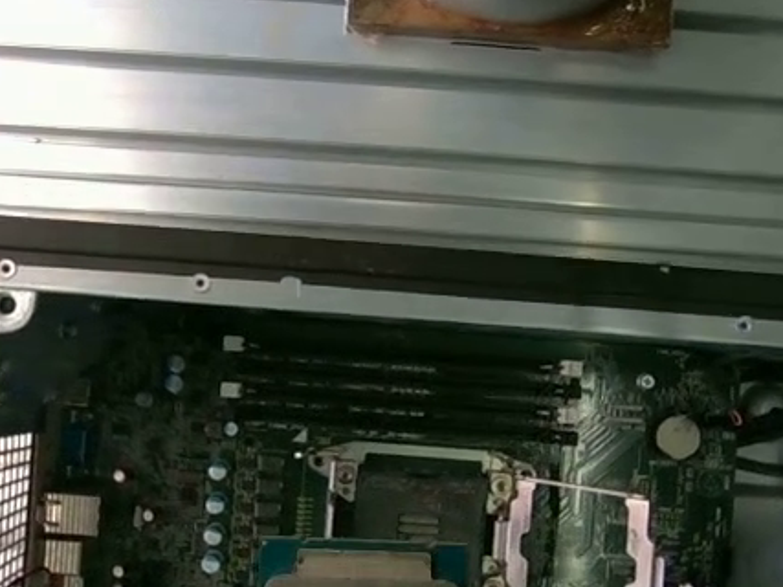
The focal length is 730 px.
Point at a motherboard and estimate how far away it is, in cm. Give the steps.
Location: (220, 431)
Edges: (40, 504), (729, 532)
Span in pixels = sqrt((729 - 40)**2 + (532 - 504)**2) = 690 px
Real span ~ 30.4 cm
Depth = focal length * real span / span in pixels = 730 * 30.4 / 690 = 32.2 cm
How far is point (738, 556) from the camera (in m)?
0.340
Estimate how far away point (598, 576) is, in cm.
32.6
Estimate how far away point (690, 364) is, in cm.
33.1
